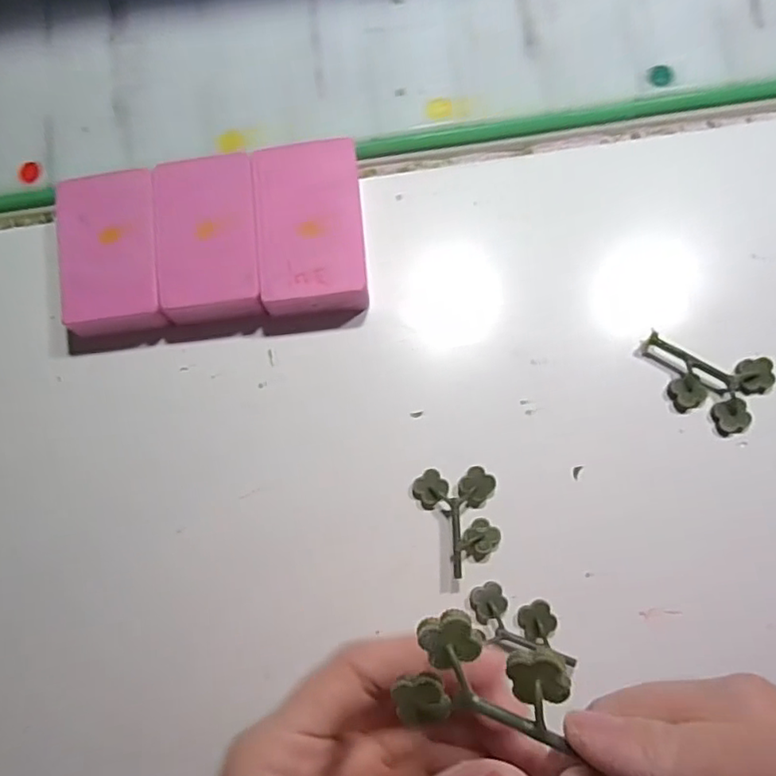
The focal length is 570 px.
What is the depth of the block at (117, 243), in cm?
24.8
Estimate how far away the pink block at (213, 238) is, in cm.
24.4
